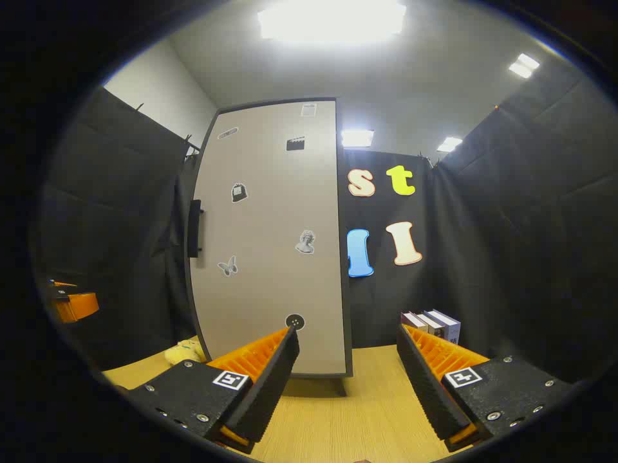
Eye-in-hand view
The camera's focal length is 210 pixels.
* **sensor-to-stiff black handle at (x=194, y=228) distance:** 422 millimeters
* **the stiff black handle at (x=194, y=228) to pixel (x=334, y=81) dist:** 2450 millimeters
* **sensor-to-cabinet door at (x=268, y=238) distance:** 435 millimeters
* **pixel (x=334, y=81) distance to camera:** 1796 millimeters
